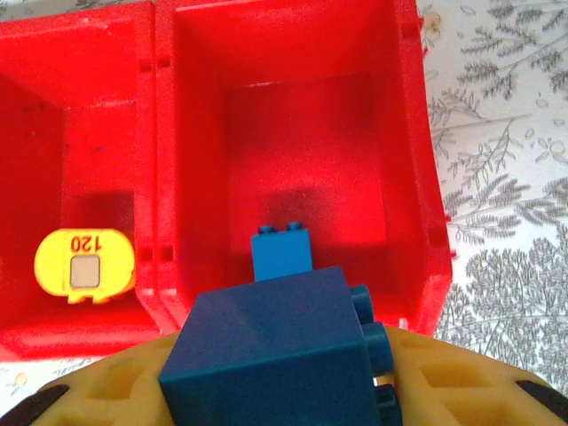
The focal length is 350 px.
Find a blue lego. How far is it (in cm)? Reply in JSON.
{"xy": [279, 351], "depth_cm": 6.4}
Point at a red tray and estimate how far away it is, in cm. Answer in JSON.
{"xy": [287, 104], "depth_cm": 23.0}
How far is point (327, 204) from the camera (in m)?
0.219
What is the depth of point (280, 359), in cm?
6.2
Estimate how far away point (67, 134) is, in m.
0.246
